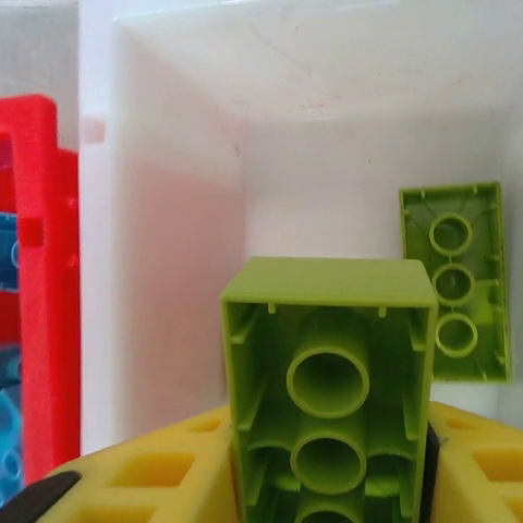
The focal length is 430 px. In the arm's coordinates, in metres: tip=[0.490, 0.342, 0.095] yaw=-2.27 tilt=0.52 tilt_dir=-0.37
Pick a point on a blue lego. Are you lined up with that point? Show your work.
Blue lego: pixel (4, 251)
Going straight down, the gripper lands at: (331, 424)
Offset right in the picture: about -0.141 m
Offset up in the picture: about 0.043 m
Picture right, in the arm's axes = (cos(yaw), sin(yaw)) = (cos(-2.27), sin(-2.27)) = (-0.644, -0.765)
Picture up, in the arm's axes = (-sin(yaw), cos(yaw)) = (0.765, -0.644)
Move = offset right * picture right + offset up * picture up = -0.141 * (-0.644, -0.765) + 0.043 * (0.765, -0.644) = (0.124, 0.080) m
Goal = tip + move = (0.490, 0.342) + (0.124, 0.080) = (0.614, 0.422) m
Length of the move = sqrt(0.124^2 + 0.080^2) = 0.148 m
Lined up (within 0.02 m)? 0.148 >= 0.02, so no
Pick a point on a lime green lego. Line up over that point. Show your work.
Lime green lego: pixel (328, 338)
Going straight down, the gripper lands at: (331, 424)
Offset right in the picture: about 0.004 m
Offset up in the picture: about 0.022 m
Picture right, in the arm's axes = (cos(yaw), sin(yaw)) = (cos(-2.27), sin(-2.27)) = (-0.644, -0.765)
Picture up, in the arm's axes = (-sin(yaw), cos(yaw)) = (0.765, -0.644)
Move = offset right * picture right + offset up * picture up = 0.004 * (-0.644, -0.765) + 0.022 * (0.765, -0.644) = (0.014, -0.017) m
Goal = tip + move = (0.490, 0.342) + (0.014, -0.017) = (0.504, 0.325) m
Length of the move = sqrt(0.014^2 + (-0.017)^2) = 0.022 m
Already lined up (within 0.02 m)? 0.022 >= 0.02, so no
